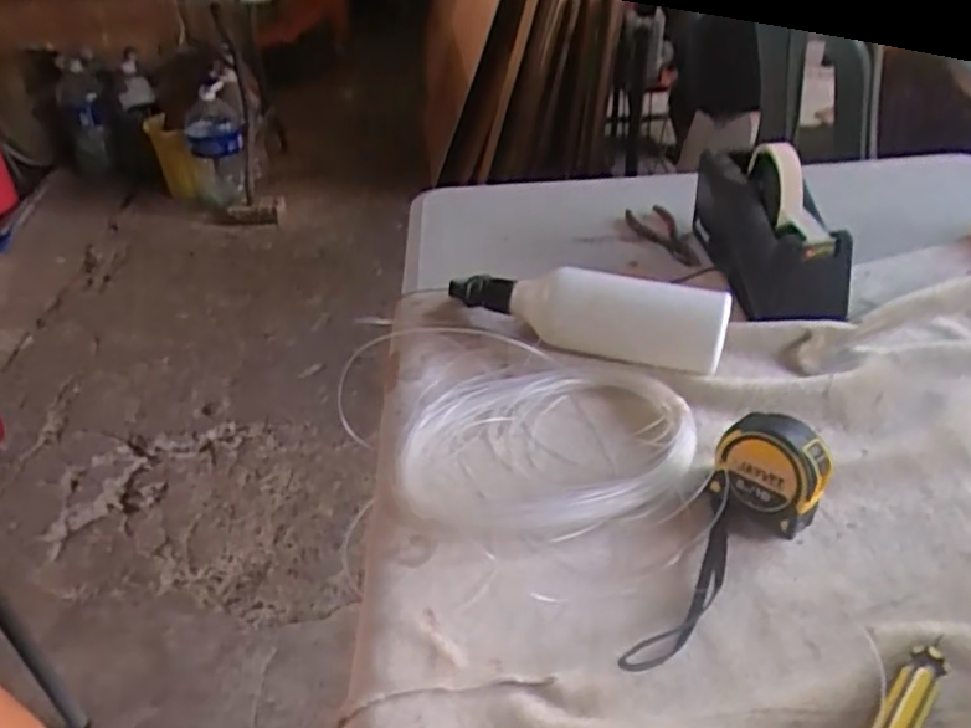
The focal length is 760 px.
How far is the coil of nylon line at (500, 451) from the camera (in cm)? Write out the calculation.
Endpoints: (337, 397), (701, 490)
True size ≈ 26.7 cm
Size in pixels = √((701 − 337)² + (490 − 397)²) = 376 px
Distance = focal length × true size / size in pixels = 760 × 26.7 / 376 = 54.0 cm
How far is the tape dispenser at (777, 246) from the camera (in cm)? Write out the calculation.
Endpoints: (773, 143), (773, 321)
True size ≈ 16.1 cm
Size in pixels = 321 − 143 = 178 px
Distance = focal length × true size / size in pixels = 760 × 16.1 / 178 = 68.7 cm
